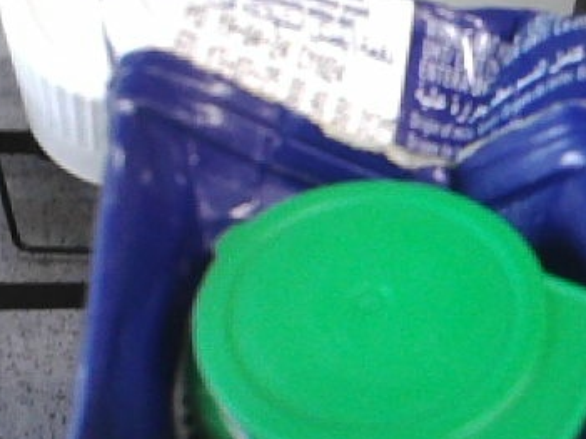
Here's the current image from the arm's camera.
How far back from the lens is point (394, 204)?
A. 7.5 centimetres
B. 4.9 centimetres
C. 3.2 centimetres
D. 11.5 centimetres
A. 7.5 centimetres
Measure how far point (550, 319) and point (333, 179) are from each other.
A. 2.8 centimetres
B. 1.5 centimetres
A. 2.8 centimetres
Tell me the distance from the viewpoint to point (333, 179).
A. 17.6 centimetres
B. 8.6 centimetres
B. 8.6 centimetres
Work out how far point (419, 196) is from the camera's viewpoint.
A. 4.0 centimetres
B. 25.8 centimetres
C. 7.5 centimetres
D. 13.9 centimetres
C. 7.5 centimetres
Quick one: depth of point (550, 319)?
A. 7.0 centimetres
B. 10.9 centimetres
A. 7.0 centimetres
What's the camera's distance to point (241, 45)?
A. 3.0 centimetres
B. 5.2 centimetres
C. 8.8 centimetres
C. 8.8 centimetres
